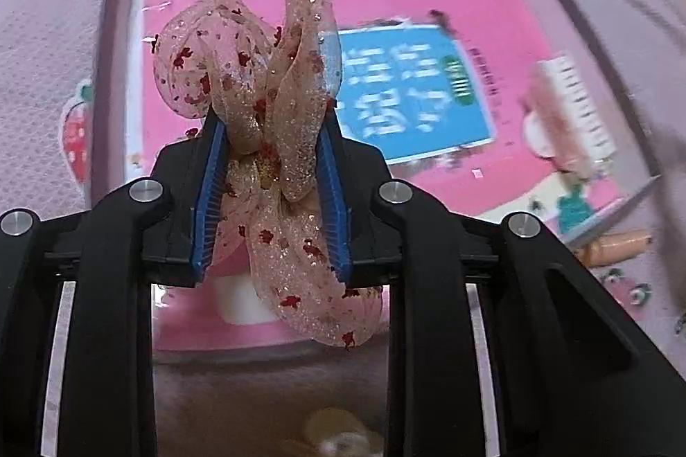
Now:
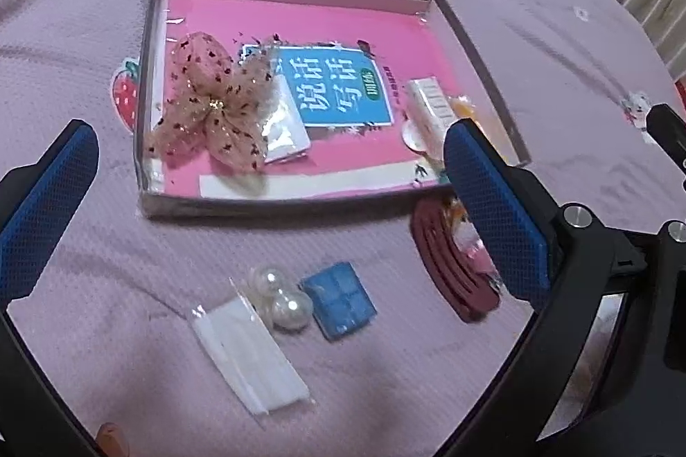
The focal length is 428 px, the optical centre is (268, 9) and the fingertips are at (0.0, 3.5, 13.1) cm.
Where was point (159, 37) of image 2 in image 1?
[132, 36]
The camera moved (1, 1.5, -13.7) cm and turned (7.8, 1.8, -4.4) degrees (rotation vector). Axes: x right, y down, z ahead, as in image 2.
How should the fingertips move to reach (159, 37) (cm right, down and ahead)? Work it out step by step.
Same point in image 1: (132, 36)
Lens distortion: small
Without the rotation = (132, 36) rotated by (-7.8, -1.8, 4.4) degrees = (111, 84)
Shift in x = 111 - 159 = -48 px
Pixels from centre = 111 - 268 = -157 px
Depth = (focal length * move right - pixels from centre * move ahead) / shift = (428 * 1 - (-157) * (-13.7)) / (-48) = (428 - 2150.9) / (-48) = -1722.9 / (-48) = 35.9 cm
Right of the camera ≈ -9.4 cm
Down from the camera ≈ 2.5 cm
Offset = (right, down, depth) - fingertips = (-9.4, 2.5, 35.9) - (0.0, 3.5, 13.1) = (-9.4, -1.0, 22.8) cm
If I closed now, would that point be between the fingertips? no
